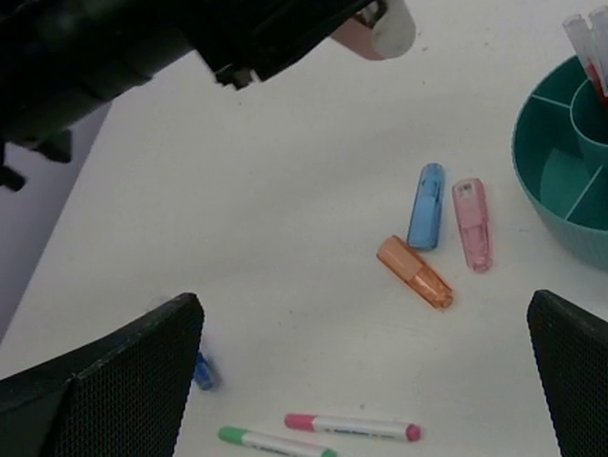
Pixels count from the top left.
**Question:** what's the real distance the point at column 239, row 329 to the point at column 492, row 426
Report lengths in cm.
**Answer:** 27.0

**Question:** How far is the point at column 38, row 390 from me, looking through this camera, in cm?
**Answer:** 9.1

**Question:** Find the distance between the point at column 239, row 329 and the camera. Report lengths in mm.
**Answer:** 561

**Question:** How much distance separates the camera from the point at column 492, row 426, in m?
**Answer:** 0.380

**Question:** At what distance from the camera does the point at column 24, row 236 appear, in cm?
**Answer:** 87.4

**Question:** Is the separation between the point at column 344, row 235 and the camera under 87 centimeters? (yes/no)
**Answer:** Yes.

